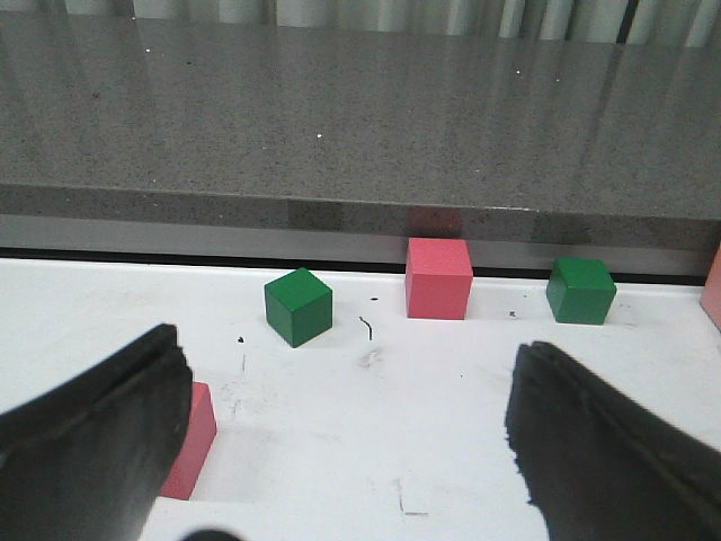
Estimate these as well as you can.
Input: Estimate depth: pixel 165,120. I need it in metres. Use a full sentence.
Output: Along the camera's viewing axis, pixel 165,120 is 0.707 metres out.
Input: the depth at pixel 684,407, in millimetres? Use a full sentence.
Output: The camera sees pixel 684,407 at a depth of 488 millimetres.
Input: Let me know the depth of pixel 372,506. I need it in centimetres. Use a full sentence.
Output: Pixel 372,506 appears at a camera distance of 40.6 centimetres.
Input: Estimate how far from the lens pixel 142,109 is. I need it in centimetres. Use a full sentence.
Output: From the viewpoint of this photo, pixel 142,109 is 72.9 centimetres away.
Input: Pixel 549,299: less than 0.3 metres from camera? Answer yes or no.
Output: no
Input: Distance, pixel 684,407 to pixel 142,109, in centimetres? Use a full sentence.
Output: From pixel 684,407 to pixel 142,109 it is 69.6 centimetres.
